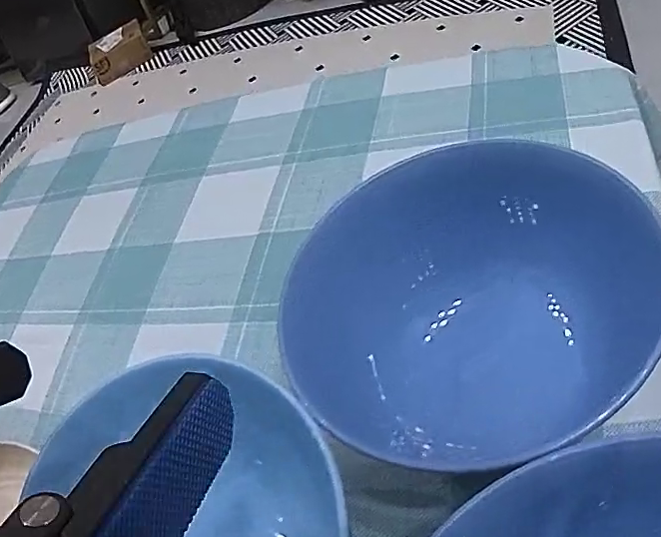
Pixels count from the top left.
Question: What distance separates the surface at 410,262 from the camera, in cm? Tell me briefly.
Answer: The surface at 410,262 has a depth from the camera of 34.6 cm.

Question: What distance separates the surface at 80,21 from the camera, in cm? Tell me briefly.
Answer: The surface at 80,21 has a depth from the camera of 210.8 cm.

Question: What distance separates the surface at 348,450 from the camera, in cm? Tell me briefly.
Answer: The surface at 348,450 has a depth from the camera of 33.5 cm.

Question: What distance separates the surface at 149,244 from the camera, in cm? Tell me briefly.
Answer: The surface at 149,244 has a depth from the camera of 53.0 cm.

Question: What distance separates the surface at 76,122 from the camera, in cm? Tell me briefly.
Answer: The surface at 76,122 has a depth from the camera of 196.2 cm.

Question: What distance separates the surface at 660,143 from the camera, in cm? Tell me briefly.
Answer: The surface at 660,143 has a depth from the camera of 46.8 cm.

